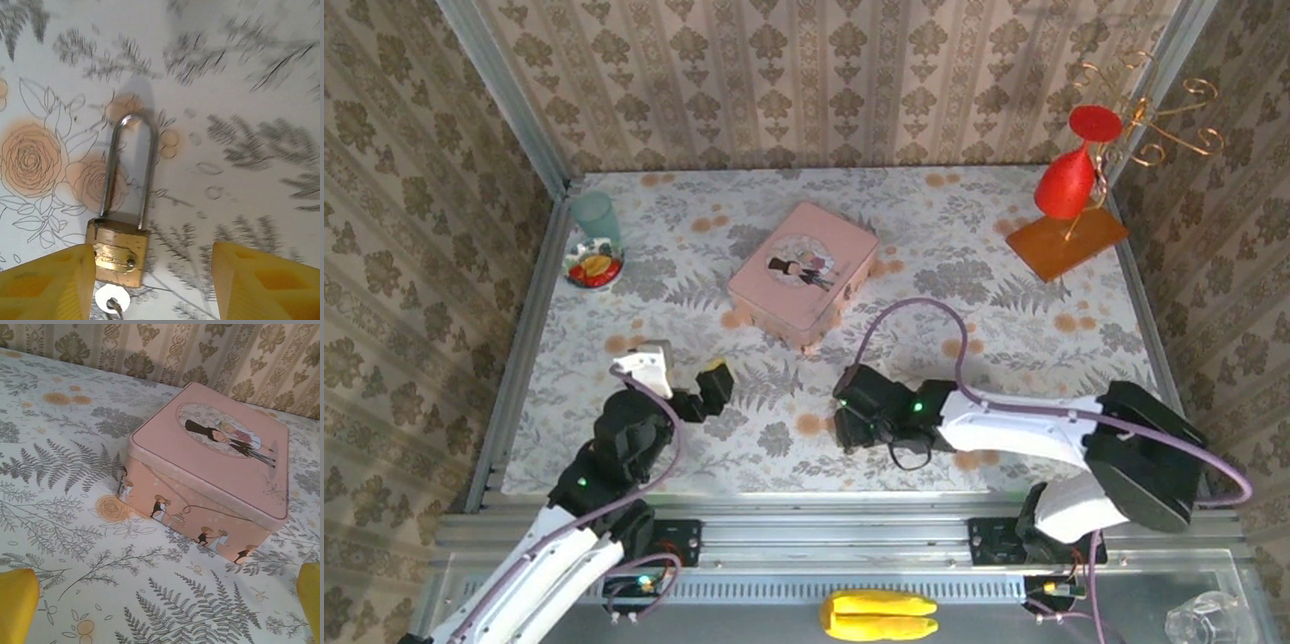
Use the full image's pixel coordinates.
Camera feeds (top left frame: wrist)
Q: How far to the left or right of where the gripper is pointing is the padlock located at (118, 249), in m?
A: left by 0.016 meters
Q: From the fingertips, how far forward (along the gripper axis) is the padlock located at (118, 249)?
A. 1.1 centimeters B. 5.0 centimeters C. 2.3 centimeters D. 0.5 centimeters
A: C
